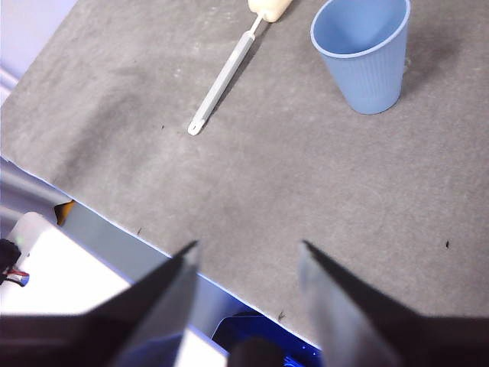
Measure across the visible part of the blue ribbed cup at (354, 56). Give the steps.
Actual span ≈ 7.3 cm
Endpoints: (322, 56), (404, 56)
Apparent span = 404 − 322 = 82 px
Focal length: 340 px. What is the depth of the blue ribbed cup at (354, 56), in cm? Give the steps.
Distance from the camera = focal length × actual span / apparent span = 340 × 7.3 / 82 = 30.3 cm
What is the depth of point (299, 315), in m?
0.329
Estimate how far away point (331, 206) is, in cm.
35.7
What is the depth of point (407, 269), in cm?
30.5
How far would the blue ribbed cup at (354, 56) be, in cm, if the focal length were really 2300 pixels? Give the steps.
Distance from the camera = focal length × actual span / apparent span = 2300 × 7.3 / 82 = 204.8 cm
